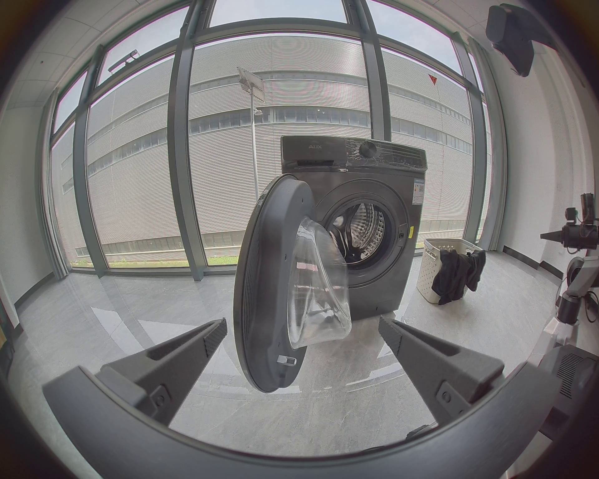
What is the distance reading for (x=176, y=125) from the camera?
789mm

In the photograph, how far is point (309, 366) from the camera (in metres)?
0.557

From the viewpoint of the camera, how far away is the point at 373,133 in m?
1.032

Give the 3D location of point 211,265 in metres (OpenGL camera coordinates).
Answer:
(-0.768, -0.228, -1.297)

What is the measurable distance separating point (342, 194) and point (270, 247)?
433 mm

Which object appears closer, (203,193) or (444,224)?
(203,193)

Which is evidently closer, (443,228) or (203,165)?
(203,165)

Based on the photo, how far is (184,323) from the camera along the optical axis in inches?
29.19

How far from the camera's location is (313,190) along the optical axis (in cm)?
52.2

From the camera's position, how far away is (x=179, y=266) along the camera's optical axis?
1.274 meters

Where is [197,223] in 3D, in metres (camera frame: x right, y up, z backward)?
(-0.811, 0.122, -1.153)

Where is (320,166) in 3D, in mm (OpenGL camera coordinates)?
(68, 236, -498)

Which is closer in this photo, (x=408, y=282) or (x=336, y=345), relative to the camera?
(x=336, y=345)

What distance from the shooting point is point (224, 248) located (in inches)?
49.89

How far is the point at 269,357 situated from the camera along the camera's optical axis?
0.546 feet

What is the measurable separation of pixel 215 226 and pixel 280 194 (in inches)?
46.22

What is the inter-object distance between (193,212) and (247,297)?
125.2 cm

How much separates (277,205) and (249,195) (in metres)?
1.047

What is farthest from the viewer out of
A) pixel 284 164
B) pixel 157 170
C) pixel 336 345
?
pixel 157 170

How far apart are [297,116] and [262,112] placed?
253 millimetres

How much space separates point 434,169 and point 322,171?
1465 millimetres

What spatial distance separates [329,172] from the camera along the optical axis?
1.663ft

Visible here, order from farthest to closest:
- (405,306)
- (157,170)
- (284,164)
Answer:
(157,170) > (405,306) > (284,164)
